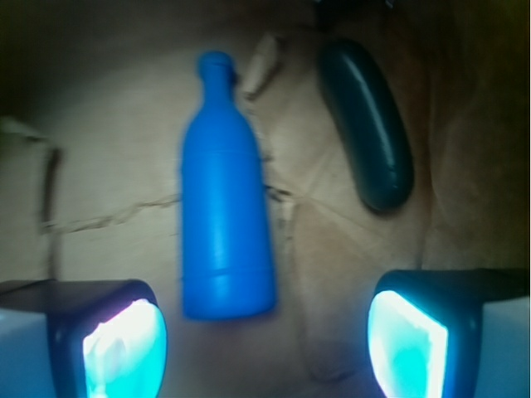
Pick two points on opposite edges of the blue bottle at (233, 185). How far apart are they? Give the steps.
Actual span ≈ 2.9 cm
Endpoints: (183, 186), (263, 185)
Span in the image = √((263 - 183)² + (186 - 185)²) = 80 px
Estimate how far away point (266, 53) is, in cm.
11.0
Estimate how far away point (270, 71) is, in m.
0.116
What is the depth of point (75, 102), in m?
0.129
